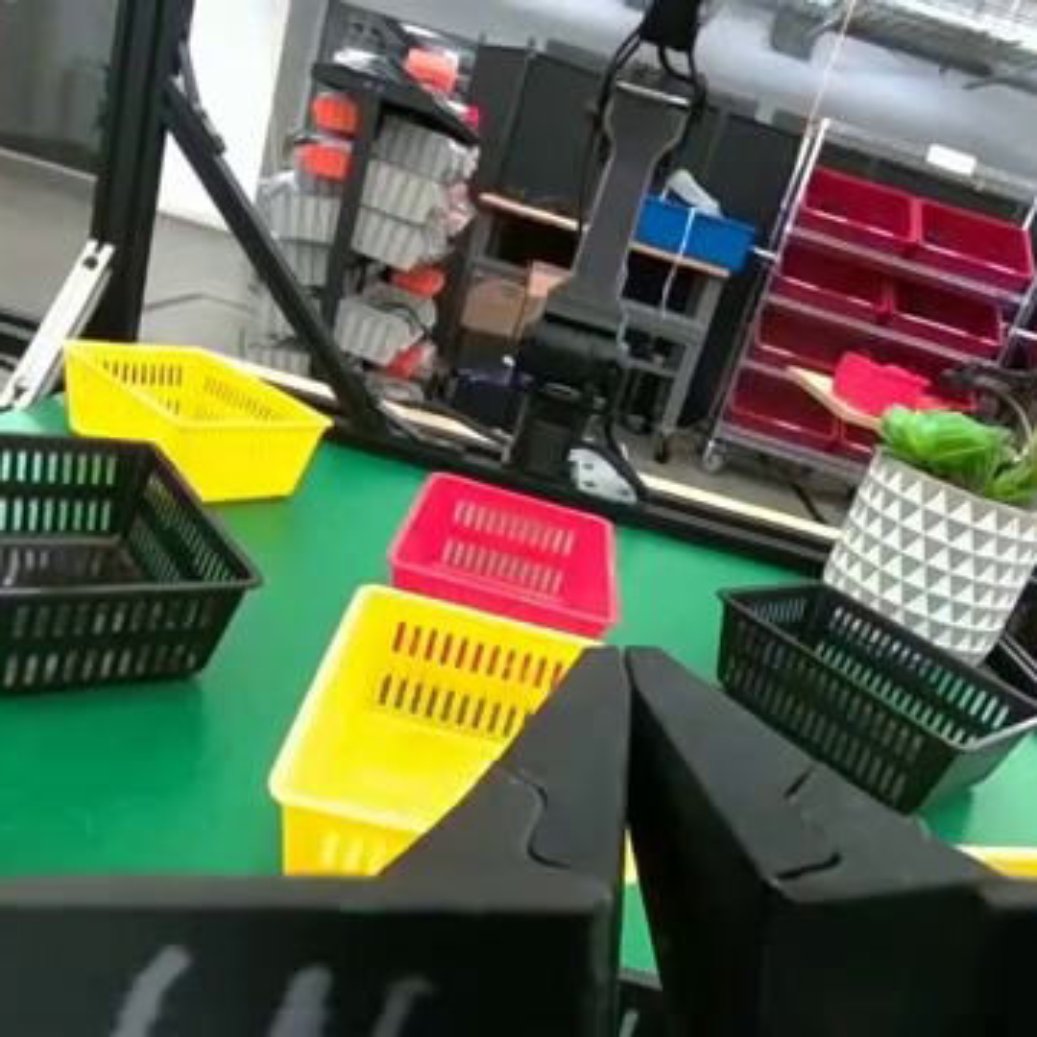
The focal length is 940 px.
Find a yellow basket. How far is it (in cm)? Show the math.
Location: (252, 433)
Edge pixels: (68, 352), (301, 477)
Apparent size = sqrt((301 - 68)**2 + (477 - 352)**2) = 264 px
Actual size ~ 15.6 cm
Depth = focal length * actual size / apparent size = 940 * 15.6 / 264 = 55.5 cm
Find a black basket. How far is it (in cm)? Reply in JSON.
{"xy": [116, 623], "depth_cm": 34.6}
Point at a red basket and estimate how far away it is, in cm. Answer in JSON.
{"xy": [502, 551], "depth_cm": 55.7}
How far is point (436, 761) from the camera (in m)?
0.376
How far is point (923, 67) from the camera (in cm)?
395.1
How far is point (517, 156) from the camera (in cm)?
385.3
